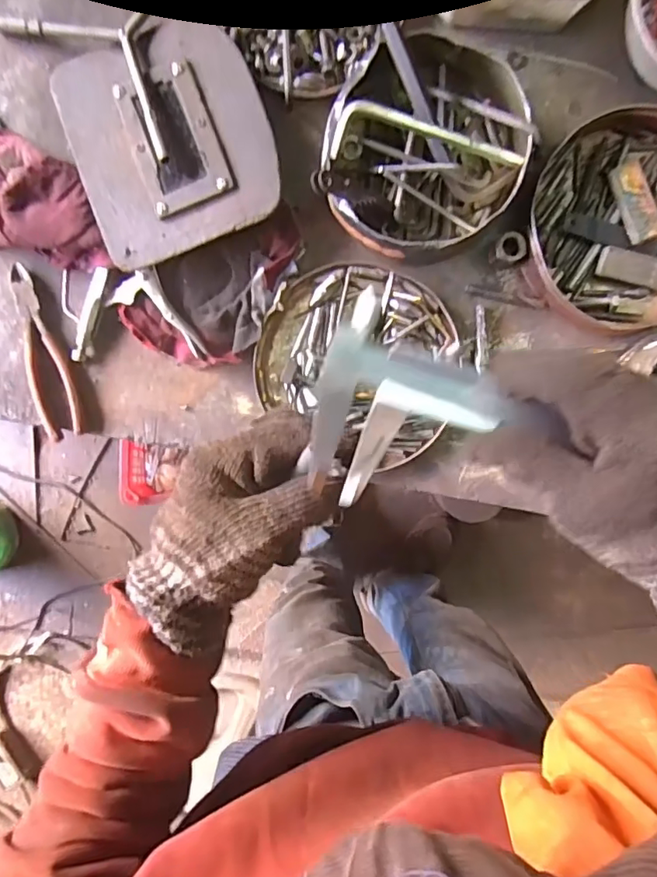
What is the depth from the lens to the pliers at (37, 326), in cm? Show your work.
Edges: (10, 270), (60, 439)
Physical span across the line of sight: about 17.8 cm
Span in the image = sqrt((60 - 10)^2 + (439 - 270)^2) = 176 px
Focal length: about 530 px
Depth = focal length * physical span / span in the image = 530 * 17.8 / 176 = 53.6 cm
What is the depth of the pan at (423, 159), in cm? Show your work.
Edges: (465, 45), (384, 256)
Physical span across the line of sight: about 21.1 cm
Span in the image = sqrt((465 - 384)^2 + (256 - 45)^2) = 226 px
Depth = focal length * physical span / span in the image = 530 * 21.1 / 226 = 49.5 cm
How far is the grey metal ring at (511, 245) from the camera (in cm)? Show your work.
Edges: (511, 231), (511, 265)
Physical span across the line of sight: about 3.4 cm
Span in the image = 265 - 231 = 34 px
Depth = focal length * physical span / span in the image = 530 * 3.4 / 34 = 53.0 cm
